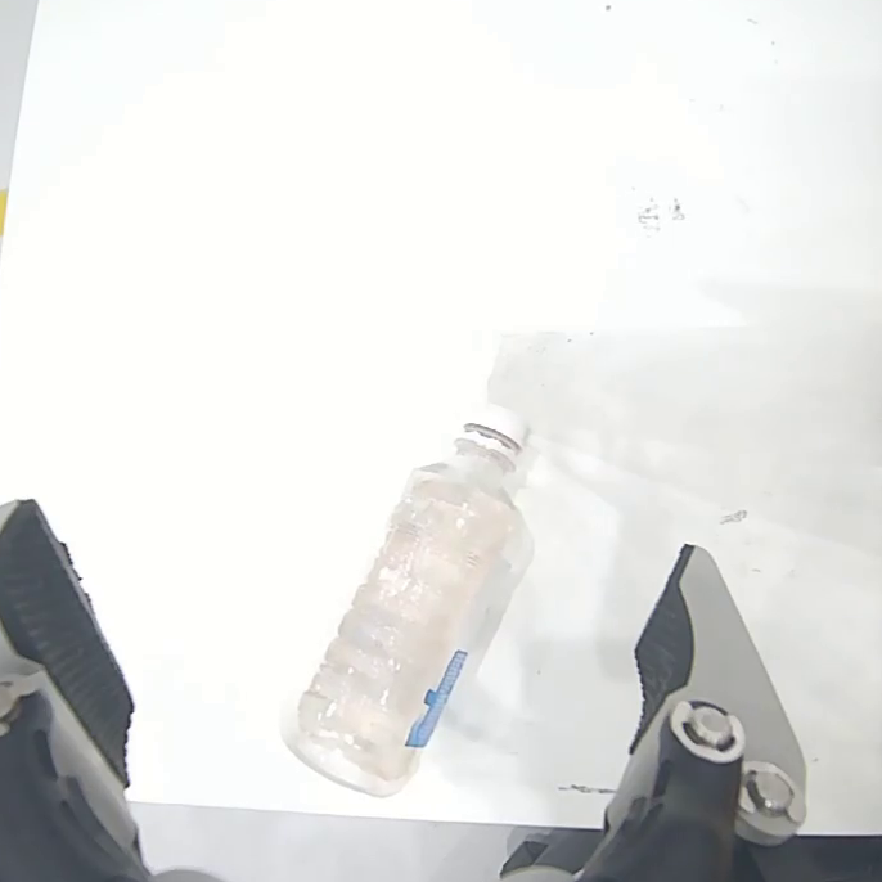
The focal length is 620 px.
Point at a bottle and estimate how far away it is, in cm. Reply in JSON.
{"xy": [421, 621], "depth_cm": 26.2}
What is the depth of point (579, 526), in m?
0.312
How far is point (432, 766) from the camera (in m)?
0.309
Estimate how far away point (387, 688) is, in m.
0.261
